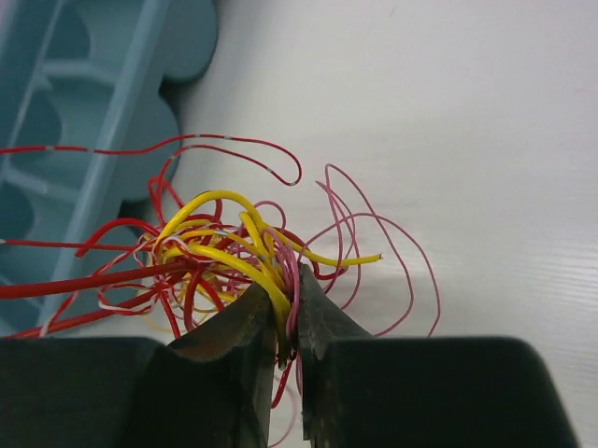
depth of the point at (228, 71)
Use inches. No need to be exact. about 14 inches
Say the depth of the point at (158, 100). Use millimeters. about 339 millimeters
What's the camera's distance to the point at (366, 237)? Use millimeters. about 260 millimeters
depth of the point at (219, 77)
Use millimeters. about 363 millimeters
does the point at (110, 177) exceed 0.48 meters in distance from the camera no
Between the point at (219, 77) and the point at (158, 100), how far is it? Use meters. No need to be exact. about 0.06 meters
